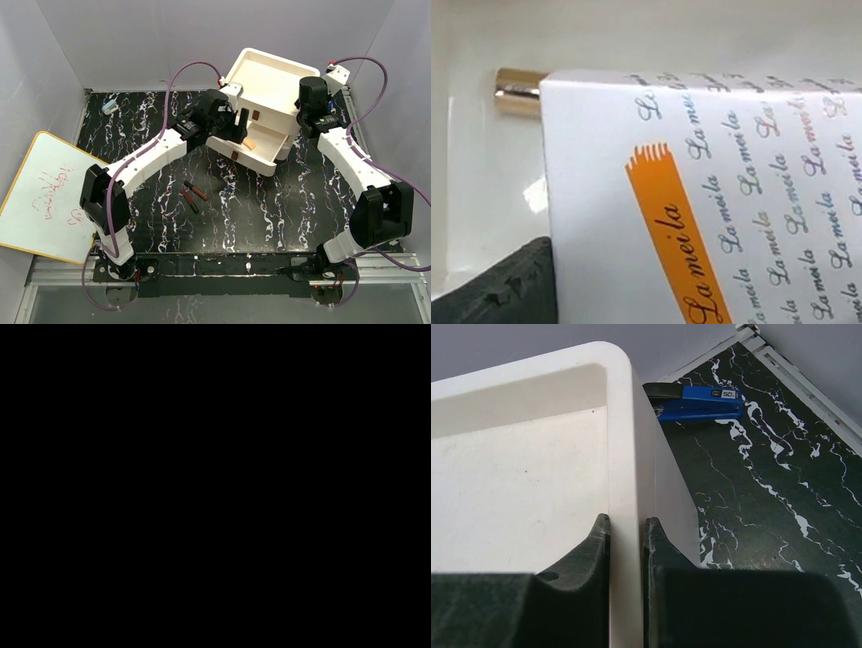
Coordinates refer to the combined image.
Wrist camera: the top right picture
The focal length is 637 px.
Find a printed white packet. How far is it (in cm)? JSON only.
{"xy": [745, 172], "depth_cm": 12.5}
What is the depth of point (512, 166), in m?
0.26
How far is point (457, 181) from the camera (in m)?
0.25
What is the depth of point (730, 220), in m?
0.13
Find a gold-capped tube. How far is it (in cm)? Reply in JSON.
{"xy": [516, 90], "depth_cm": 24.6}
